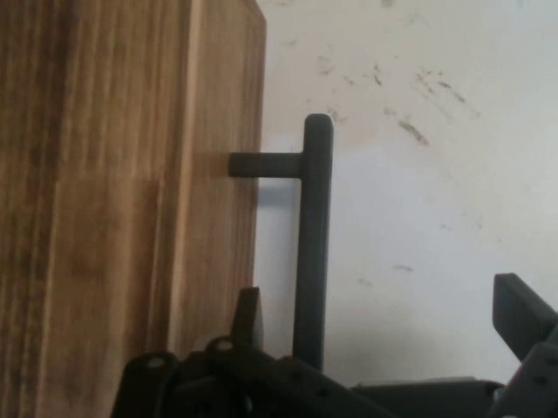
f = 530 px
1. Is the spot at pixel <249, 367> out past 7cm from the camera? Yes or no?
Yes.
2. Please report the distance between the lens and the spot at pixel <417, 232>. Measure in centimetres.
32.3cm.
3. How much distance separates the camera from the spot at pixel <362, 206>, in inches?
13.1in.
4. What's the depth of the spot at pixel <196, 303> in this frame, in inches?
9.5in.
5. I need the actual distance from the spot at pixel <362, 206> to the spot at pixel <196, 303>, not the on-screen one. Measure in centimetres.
13.5cm.
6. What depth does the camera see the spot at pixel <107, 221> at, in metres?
0.219m.
